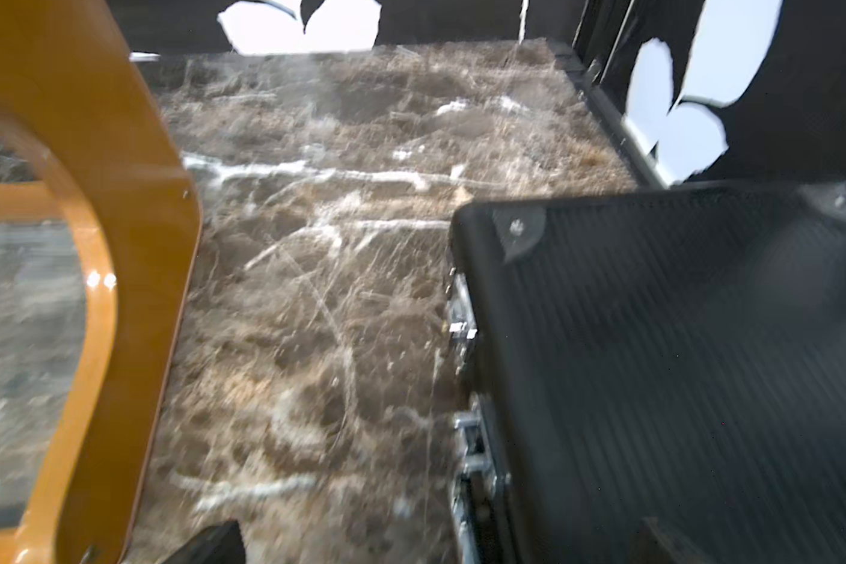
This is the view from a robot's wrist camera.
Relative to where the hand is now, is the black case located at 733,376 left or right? Right.
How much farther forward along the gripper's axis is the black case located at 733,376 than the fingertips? 5.6 cm.
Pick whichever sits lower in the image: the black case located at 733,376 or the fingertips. The fingertips.
